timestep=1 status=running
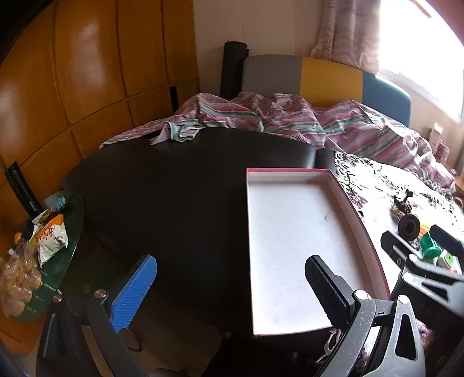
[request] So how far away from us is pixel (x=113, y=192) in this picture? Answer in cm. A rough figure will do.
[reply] 40 centimeters
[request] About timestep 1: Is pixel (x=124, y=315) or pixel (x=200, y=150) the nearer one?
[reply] pixel (x=124, y=315)
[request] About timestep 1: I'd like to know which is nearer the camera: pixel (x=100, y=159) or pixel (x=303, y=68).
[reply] pixel (x=100, y=159)
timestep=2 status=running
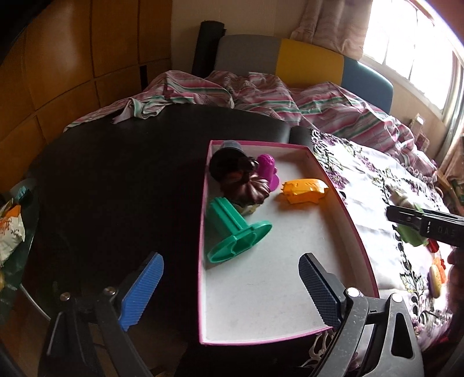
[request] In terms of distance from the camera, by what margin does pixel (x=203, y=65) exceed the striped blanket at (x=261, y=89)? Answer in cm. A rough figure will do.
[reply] 25 centimeters
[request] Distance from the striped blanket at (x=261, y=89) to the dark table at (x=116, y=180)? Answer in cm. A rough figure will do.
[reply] 70 centimeters
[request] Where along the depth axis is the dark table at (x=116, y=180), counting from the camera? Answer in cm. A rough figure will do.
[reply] 28 centimeters
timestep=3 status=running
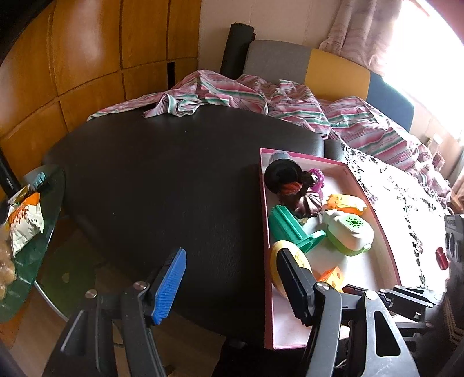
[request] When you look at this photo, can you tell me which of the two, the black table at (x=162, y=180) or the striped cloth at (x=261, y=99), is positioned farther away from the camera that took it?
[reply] the striped cloth
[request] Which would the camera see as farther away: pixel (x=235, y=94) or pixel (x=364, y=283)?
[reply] pixel (x=235, y=94)
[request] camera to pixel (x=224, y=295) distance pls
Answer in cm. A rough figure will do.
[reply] 17 centimeters
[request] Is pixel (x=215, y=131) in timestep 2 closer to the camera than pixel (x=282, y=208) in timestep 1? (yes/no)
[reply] no
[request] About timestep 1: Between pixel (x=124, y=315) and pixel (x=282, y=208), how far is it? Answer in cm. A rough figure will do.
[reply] 30 centimeters
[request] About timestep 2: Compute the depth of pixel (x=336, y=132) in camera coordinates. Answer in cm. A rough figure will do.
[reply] 60 centimeters
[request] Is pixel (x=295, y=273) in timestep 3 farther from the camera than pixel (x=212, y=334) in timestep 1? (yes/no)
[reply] no
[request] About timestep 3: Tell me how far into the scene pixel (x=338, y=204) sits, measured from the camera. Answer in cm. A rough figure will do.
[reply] 24 centimeters
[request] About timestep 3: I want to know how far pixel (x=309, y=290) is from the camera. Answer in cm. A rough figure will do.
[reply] 8 centimeters
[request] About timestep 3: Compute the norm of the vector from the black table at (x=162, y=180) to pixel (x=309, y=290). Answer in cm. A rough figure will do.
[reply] 28 centimeters
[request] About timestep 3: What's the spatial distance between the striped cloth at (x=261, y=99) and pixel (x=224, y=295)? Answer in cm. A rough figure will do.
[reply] 64 centimeters
